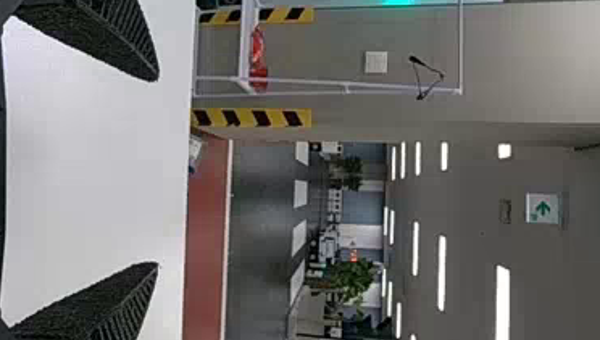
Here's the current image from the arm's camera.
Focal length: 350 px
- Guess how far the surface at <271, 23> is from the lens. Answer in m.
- About 2.106 metres from the camera.
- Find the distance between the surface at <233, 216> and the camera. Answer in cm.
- Looks like 320.3 centimetres.
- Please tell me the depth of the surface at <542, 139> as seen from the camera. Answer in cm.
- 228.1 centimetres or so.
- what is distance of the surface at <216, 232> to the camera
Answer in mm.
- About 2823 millimetres from the camera.
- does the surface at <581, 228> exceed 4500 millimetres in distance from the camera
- No
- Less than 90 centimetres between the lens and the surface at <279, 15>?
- No
